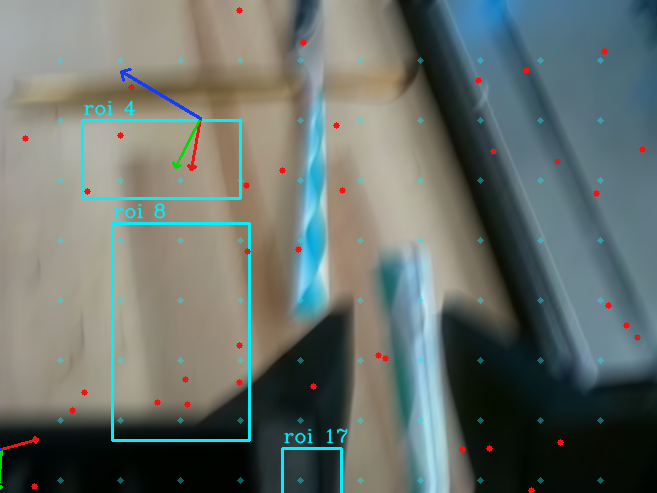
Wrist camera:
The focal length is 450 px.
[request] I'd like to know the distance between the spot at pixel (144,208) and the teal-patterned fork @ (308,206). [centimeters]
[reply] Straight line: 7.4cm.
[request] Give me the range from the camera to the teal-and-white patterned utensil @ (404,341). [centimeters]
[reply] Somewhere near 10.5cm.
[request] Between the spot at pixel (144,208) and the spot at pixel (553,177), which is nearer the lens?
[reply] The spot at pixel (144,208) is closer to the camera.
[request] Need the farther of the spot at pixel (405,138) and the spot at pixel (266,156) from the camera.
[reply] The spot at pixel (405,138) sits farther back.
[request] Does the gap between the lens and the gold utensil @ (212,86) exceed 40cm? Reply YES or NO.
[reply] NO.
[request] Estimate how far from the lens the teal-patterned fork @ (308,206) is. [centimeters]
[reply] Around 22.0cm.
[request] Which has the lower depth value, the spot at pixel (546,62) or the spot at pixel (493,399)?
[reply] The spot at pixel (493,399) is in front.
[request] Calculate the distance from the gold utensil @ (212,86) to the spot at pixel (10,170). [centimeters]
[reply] About 9.7cm.
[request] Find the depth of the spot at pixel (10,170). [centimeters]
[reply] I'd say 19.0cm.
